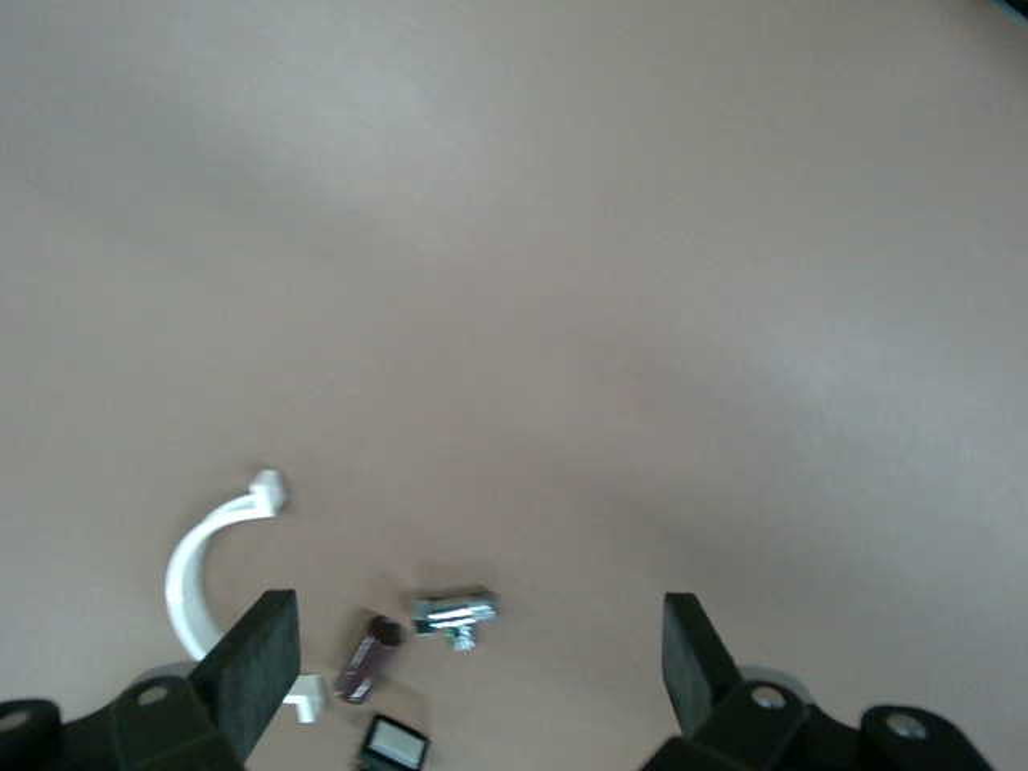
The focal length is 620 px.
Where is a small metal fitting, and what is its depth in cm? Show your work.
Position in the image: (452, 614)
Opposite edges: (415, 628), (495, 616)
Apparent span = √((495 - 415)² + (628 - 616)²) = 81 px
True span ≈ 5.9 cm
Depth = focal length · true span / apparent span = 620 · 5.9 / 81 = 45.2 cm
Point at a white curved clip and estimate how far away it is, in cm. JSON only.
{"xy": [195, 627], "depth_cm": 46.9}
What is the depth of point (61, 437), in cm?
45.1
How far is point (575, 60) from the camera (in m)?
0.372
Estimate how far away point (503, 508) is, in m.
0.447
